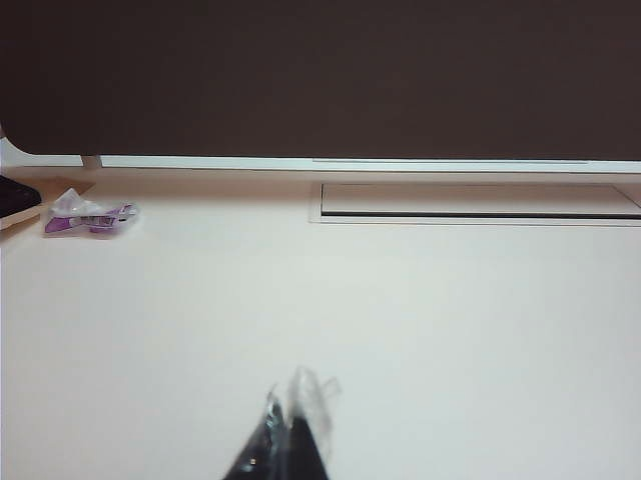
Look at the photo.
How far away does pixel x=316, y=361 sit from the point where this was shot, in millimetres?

316

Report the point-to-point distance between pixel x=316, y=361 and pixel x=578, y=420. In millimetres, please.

165

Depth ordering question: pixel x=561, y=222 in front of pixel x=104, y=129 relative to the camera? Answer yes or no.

Yes.

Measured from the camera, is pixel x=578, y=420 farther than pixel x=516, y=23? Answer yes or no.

No.

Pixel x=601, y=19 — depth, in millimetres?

503

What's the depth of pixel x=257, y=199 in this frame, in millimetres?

546

